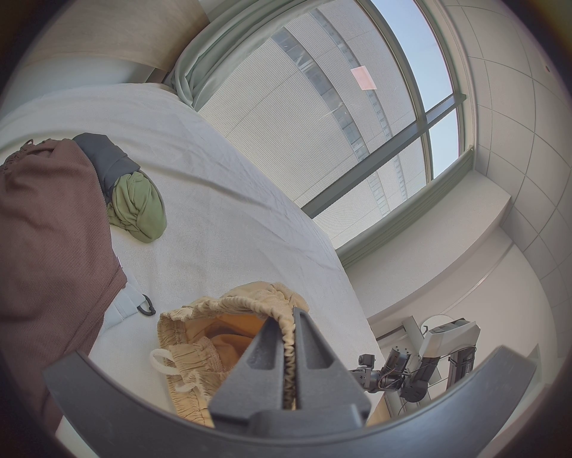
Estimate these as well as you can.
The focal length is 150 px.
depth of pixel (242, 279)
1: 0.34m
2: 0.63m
1: 0.34m

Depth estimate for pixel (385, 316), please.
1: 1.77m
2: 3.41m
1: 1.77m

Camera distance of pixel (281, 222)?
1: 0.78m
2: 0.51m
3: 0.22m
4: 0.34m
1: 0.78m

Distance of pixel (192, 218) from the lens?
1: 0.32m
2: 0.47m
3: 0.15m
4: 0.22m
1: 0.32m

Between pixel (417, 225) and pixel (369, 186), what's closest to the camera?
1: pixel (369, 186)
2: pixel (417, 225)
1: pixel (369, 186)

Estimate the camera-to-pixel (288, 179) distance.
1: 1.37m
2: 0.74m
1: 1.37m

